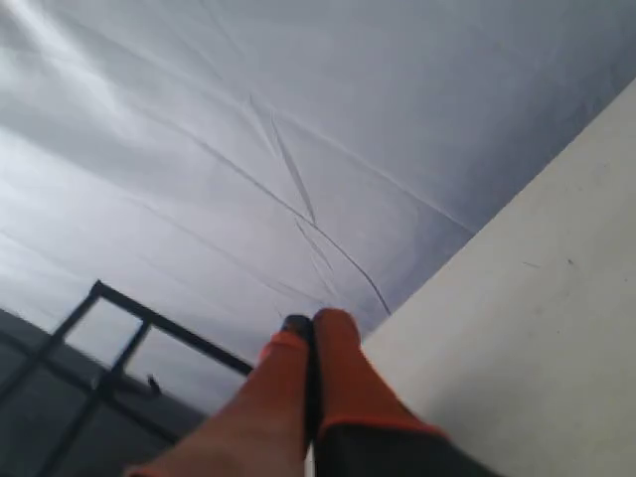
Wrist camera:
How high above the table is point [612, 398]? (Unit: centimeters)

0.0 centimeters.

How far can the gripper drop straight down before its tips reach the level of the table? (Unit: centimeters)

27.7 centimeters.

